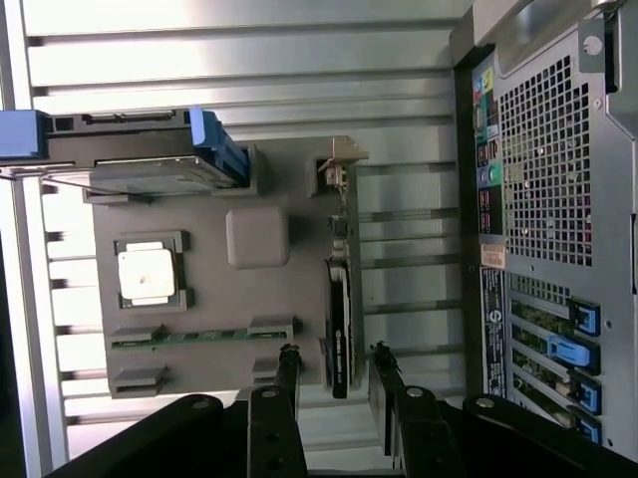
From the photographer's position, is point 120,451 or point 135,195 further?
point 135,195

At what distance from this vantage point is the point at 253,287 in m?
0.327

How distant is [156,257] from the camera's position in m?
0.307

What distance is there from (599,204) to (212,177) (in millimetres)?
204

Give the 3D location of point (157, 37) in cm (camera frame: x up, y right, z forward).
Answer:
(17.1, -13.3, 32.1)

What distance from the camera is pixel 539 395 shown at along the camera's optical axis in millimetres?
277

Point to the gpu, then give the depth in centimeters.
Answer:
(338,329), 25.6 centimeters

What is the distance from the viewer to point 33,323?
13.02 inches

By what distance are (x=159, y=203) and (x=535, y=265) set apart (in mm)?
279

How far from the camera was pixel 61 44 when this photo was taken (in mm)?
321

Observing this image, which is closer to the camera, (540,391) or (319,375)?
(540,391)

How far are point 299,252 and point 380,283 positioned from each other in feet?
0.244

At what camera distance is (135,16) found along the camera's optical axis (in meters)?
0.320

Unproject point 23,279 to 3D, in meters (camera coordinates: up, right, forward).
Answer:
(-0.030, -0.249, 0.328)

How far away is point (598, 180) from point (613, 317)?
65mm

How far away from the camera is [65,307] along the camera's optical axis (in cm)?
33.1

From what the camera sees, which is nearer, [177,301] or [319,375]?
[177,301]

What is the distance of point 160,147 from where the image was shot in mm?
172
